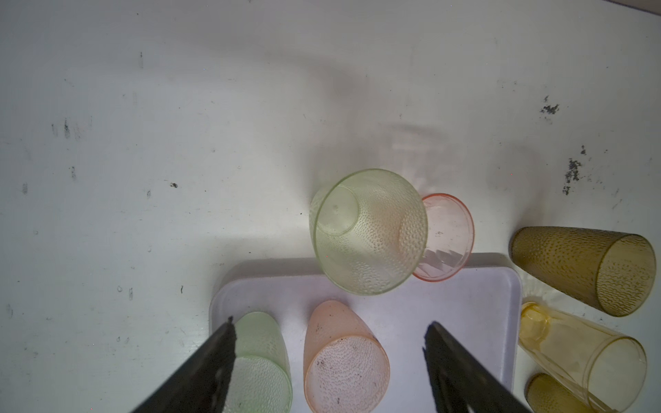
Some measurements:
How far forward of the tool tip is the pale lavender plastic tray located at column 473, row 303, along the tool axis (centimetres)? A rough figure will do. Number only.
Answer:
15
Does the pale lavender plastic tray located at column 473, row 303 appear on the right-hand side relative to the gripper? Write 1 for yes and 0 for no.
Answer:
1
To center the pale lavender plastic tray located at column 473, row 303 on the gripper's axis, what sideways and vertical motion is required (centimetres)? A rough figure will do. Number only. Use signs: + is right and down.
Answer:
19, 16
